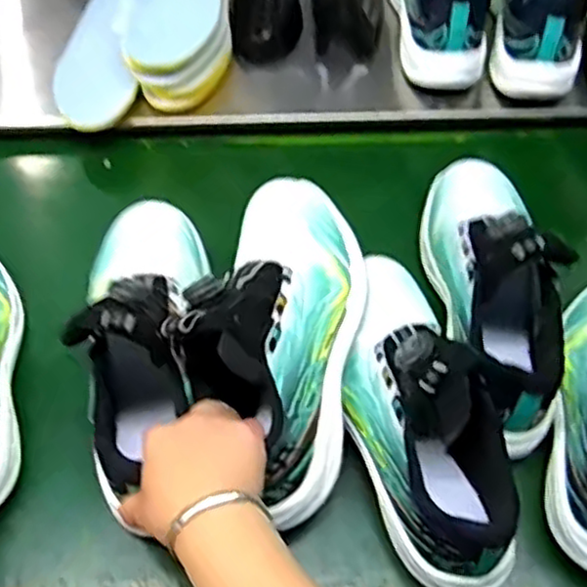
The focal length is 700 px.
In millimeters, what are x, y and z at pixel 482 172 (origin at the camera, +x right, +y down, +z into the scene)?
(165, -106, 623)

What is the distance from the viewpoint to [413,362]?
43.9cm

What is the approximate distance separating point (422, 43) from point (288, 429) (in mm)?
433

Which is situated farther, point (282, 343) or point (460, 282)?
point (460, 282)

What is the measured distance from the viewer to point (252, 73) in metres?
0.805

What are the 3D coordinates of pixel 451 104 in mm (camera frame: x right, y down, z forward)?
(159, -191, 718)

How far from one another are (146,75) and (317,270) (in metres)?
0.291

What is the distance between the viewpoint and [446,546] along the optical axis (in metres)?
0.437

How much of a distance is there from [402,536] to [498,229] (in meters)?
0.222

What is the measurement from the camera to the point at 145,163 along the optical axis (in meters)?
0.718

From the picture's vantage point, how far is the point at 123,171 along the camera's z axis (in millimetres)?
716

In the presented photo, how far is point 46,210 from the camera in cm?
71.6

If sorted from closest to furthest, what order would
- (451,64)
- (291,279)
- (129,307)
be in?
(129,307) → (291,279) → (451,64)

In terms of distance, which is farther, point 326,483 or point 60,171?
point 60,171

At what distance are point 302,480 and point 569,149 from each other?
553mm

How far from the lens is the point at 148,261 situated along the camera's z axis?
0.534m

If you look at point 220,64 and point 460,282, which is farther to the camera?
point 220,64

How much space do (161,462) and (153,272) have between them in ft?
0.536

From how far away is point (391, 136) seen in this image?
2.376 ft

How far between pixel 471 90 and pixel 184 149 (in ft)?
0.994

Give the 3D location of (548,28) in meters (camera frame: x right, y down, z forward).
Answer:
(0.233, -0.243, 0.655)

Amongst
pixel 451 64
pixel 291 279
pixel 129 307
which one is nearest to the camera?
pixel 129 307

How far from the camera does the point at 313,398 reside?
47.2cm
